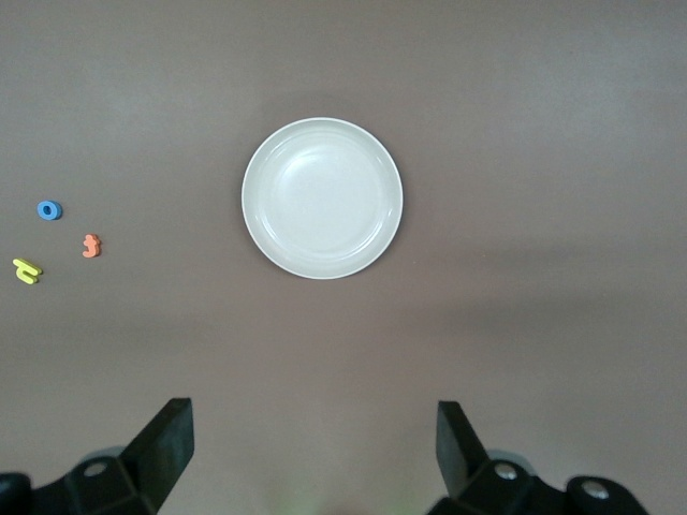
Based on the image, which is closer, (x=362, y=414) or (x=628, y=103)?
(x=628, y=103)

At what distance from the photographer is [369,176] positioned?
521 mm

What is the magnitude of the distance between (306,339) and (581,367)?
39.2 centimetres

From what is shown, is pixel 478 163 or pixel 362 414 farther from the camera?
pixel 362 414

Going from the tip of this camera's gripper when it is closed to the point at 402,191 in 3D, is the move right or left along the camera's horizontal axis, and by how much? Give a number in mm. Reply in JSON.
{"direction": "right", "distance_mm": 79}

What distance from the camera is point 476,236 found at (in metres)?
0.545

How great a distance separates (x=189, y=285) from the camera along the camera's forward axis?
1.844 feet

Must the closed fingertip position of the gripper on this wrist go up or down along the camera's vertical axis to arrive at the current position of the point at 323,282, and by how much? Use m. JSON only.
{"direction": "up", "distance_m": 0.028}

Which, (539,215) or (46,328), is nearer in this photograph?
(539,215)

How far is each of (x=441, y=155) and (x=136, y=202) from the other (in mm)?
396

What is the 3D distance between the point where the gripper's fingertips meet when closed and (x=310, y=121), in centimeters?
40.3

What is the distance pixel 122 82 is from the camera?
502 mm

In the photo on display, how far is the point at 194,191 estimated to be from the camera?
0.533m

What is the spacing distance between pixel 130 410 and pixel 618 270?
0.717 metres

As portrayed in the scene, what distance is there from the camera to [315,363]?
0.587 m

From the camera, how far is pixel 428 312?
0.569 meters

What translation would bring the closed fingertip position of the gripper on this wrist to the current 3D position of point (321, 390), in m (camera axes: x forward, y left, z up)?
(0.433, 0.025, -0.128)

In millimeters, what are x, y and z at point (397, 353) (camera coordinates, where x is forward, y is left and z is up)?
(583, -72, -132)

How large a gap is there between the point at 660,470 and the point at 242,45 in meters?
0.838

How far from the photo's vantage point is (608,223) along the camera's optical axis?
54.2 cm

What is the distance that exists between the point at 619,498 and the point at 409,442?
568mm

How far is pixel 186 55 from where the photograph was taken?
1.626 feet

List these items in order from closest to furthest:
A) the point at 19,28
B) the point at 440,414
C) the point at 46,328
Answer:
the point at 440,414
the point at 19,28
the point at 46,328

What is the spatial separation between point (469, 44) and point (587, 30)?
141 mm

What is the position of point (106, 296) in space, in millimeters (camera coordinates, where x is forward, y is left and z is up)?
(566, 328, -51)

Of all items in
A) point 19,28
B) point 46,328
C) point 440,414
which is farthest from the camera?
point 46,328

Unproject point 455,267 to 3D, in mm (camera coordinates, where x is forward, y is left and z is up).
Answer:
(555, -146, -11)
